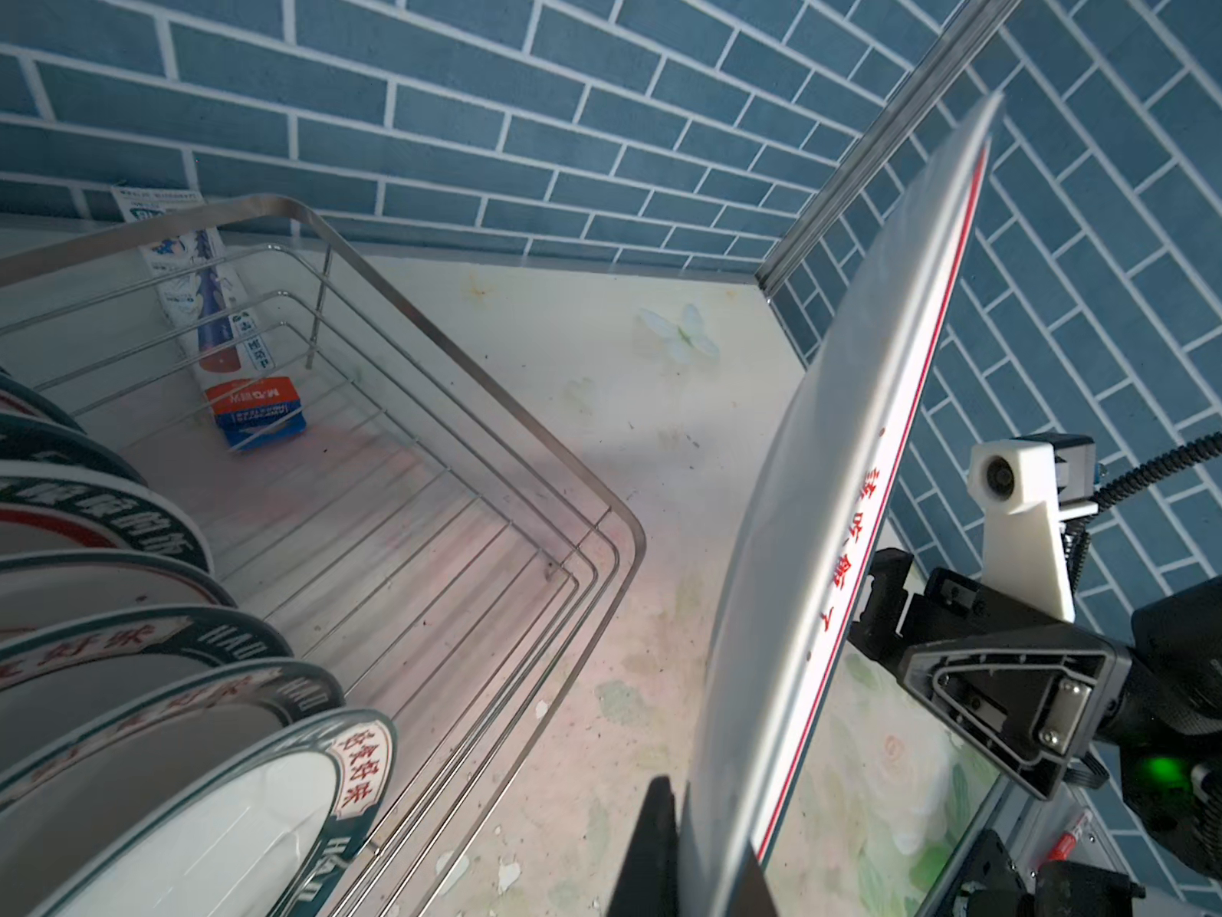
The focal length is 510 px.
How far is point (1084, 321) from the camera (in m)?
0.60
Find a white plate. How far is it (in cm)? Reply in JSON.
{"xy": [161, 736], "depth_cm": 17.4}
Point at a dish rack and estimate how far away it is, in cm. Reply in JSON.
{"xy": [431, 547], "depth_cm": 38.4}
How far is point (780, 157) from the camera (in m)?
0.65
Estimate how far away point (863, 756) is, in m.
0.52
